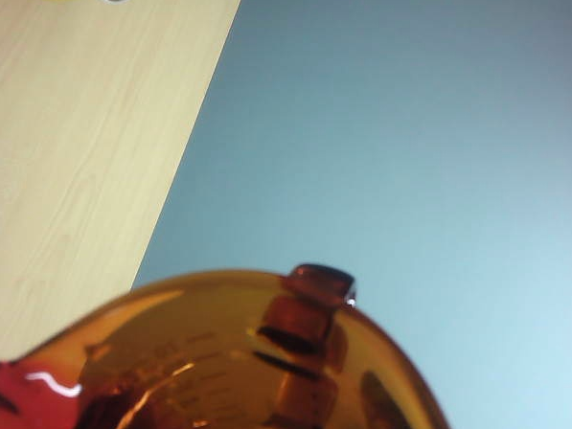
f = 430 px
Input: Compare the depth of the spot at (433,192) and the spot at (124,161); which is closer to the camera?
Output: the spot at (124,161)
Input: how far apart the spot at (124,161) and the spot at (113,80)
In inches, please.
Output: 4 in
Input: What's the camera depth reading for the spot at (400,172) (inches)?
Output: 25 in
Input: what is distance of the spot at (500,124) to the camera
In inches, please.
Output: 25 in
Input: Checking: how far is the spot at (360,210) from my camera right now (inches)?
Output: 25 in
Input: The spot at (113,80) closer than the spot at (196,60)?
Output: yes
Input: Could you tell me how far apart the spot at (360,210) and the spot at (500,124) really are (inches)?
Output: 10 in
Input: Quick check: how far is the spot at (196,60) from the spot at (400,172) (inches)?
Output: 13 in
